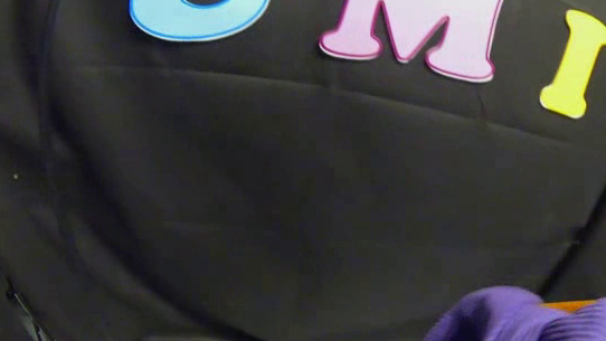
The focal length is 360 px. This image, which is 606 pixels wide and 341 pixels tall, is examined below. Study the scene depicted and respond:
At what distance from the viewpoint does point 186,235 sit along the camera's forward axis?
0.735 m

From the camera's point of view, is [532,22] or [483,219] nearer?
[532,22]

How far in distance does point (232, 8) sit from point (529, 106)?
623 millimetres

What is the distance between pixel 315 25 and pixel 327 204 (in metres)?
0.398

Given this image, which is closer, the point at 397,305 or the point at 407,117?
the point at 407,117

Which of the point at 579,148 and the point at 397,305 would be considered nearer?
the point at 579,148

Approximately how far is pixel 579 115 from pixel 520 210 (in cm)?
29.8

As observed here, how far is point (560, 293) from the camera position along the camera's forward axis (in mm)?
769

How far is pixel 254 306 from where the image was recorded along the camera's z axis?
0.822 metres

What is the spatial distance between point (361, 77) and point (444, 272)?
543 mm

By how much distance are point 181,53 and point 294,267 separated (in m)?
0.563

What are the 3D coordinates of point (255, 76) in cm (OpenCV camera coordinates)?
(-9.2, -19.3, 63.1)

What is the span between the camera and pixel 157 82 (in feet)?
2.035

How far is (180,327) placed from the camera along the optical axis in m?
0.837

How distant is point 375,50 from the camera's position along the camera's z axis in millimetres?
624

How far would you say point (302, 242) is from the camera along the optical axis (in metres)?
0.760

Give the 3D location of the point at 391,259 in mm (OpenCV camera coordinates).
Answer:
(198, 231, 768)

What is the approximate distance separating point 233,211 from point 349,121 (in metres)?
0.312

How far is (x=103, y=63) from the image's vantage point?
0.602 m

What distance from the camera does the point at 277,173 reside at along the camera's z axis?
2.306ft

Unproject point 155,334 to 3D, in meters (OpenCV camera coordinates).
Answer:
(-0.437, 0.489, 0.839)
